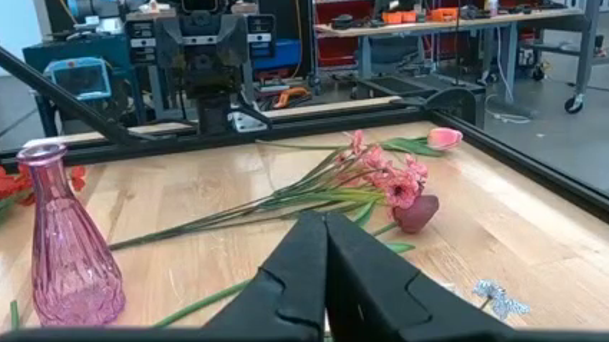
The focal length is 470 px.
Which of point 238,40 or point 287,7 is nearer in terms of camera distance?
point 238,40

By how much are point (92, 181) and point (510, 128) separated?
305.2cm

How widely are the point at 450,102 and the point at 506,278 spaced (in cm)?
47.0

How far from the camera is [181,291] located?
1.311ft

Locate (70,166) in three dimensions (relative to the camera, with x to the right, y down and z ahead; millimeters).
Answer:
(-366, -7, 703)

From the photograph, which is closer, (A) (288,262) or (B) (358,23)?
(A) (288,262)

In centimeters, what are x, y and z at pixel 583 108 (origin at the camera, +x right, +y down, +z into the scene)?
(204.8, -46.7, 347.2)

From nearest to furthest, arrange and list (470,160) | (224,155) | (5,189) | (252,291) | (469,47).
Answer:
(252,291) < (5,189) < (470,160) < (224,155) < (469,47)

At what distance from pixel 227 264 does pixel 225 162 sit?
27.3 centimetres

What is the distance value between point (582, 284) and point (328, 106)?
581 millimetres

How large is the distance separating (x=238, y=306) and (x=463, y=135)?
0.695 m

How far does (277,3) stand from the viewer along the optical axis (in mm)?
4181

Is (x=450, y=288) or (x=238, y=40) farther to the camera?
(x=238, y=40)

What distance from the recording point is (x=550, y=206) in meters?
0.503

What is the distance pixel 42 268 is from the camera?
14.08 inches

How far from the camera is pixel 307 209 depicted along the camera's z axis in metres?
0.529

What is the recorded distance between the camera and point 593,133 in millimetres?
2974

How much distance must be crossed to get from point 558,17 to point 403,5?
105.5cm

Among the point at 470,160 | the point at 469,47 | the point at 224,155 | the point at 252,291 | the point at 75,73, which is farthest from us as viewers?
the point at 469,47

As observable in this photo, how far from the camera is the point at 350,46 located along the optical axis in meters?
3.895

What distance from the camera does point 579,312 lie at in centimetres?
35.4

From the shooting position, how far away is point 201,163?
0.686 meters

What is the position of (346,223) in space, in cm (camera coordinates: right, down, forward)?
(0.9, 1.1, 9.8)
